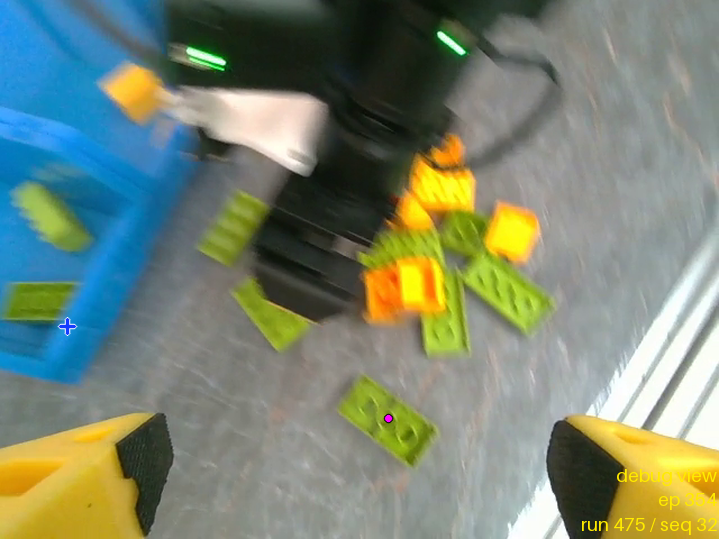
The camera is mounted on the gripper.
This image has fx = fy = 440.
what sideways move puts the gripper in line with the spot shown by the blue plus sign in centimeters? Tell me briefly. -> Looks like 20.7 cm to the left.
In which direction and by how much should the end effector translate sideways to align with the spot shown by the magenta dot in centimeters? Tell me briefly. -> Roughly 2.0 cm to the right.
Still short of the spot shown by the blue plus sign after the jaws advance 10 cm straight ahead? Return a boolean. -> True
